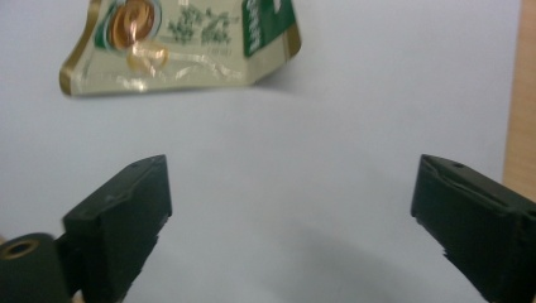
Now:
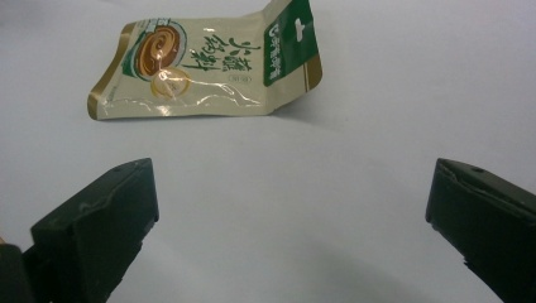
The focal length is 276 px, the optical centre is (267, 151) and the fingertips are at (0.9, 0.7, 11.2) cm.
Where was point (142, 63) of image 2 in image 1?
[115, 36]
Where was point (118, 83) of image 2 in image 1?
[91, 57]
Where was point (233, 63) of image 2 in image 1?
[212, 34]
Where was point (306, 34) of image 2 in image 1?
[284, 3]
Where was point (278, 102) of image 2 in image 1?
[259, 73]
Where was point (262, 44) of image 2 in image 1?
[240, 15]
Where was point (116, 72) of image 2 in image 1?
[88, 45]
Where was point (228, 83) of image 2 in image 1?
[207, 56]
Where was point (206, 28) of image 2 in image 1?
out of view
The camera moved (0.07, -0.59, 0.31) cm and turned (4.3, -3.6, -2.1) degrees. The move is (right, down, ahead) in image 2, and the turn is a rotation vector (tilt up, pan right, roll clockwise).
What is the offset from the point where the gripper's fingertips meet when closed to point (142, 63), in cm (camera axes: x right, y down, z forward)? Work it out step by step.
In image 1: (115, 36)
Lens distortion: small
With the camera's turn undone = (115, 36) rotated by (-4.3, 3.6, 2.1) degrees = (144, 58)
Parallax in y = 58 - 63 = -5 px, too small to triangulate
Estimated depth ~ 21.7 cm
Right of the camera = (x - centre x) * depth / focal length = (142 - 267) * 21.7 / 276 = -9.8 cm
Down from the camera = (y - centre y) * depth / focal length = (63 - 151) * 21.7 / 276 = -6.9 cm
Offset = (right, down, depth) - fingertips = (-9.8, -6.9, 21.7) - (0.9, 0.7, 11.2) = (-10.7, -7.6, 10.5) cm
Would the fingertips close on that exact spot? no
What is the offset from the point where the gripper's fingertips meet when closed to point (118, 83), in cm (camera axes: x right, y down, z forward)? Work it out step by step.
In image 1: (91, 57)
Lens distortion: small
With the camera's turn undone = (91, 57) rotated by (-4.3, 3.6, 2.1) degrees = (121, 77)
Parallax in y = 77 - 83 = -6 px, too small to triangulate
Estimated depth ~ 21.2 cm
Right of the camera ~ -11.6 cm
Down from the camera ~ -5.2 cm
Offset = (right, down, depth) - fingertips = (-11.6, -5.2, 21.2) - (0.9, 0.7, 11.2) = (-12.5, -5.9, 10.0) cm
Would the fingertips close on that exact spot? no
